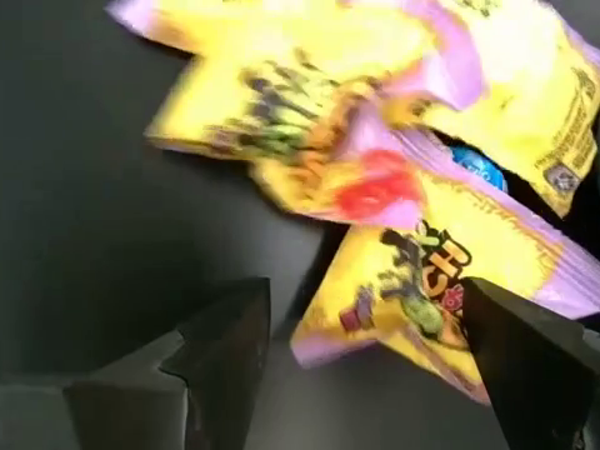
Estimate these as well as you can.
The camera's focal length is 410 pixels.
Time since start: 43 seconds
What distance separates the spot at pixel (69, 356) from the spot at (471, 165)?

4.7 inches

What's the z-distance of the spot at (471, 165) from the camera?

4.5 inches

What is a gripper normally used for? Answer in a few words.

Grasping and holding objects.

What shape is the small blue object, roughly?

The small blue object looks rounded.

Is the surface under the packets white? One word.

No

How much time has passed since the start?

43 seconds have passed since the start.

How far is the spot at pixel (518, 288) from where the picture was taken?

4.1 inches

